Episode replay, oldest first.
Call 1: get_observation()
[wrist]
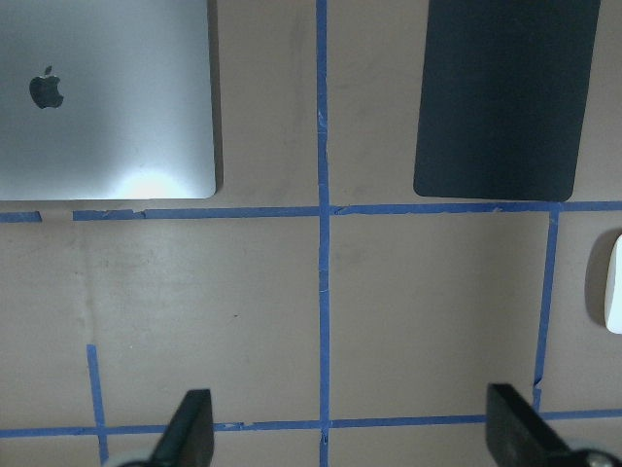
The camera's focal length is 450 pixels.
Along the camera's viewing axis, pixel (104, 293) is 46.8 centimeters out.
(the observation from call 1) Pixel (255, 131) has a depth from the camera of 44.0 centimeters.
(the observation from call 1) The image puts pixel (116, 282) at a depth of 46.6 centimeters.
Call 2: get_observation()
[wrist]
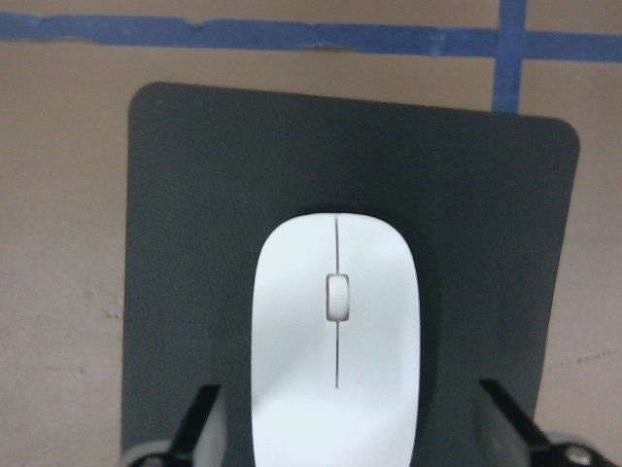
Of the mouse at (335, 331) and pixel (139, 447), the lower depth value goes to the mouse at (335, 331).
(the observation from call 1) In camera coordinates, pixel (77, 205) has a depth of 44.9 centimeters.
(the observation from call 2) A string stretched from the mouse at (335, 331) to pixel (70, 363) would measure 10.6 centimeters.
